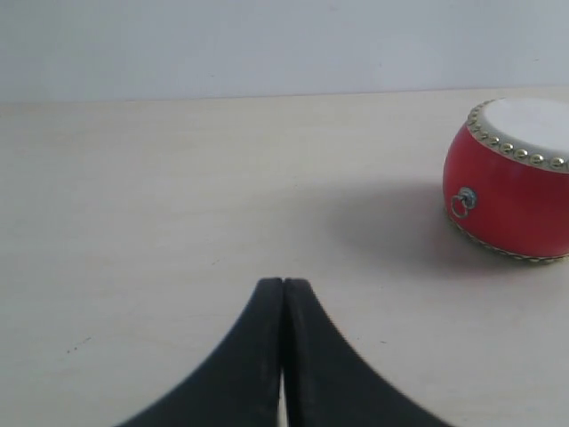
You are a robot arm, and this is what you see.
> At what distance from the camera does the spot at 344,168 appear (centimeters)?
49 centimeters.
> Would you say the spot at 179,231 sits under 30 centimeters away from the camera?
Nope.
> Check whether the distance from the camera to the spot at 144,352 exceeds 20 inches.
Nope.
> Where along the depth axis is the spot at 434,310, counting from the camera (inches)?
13 inches.
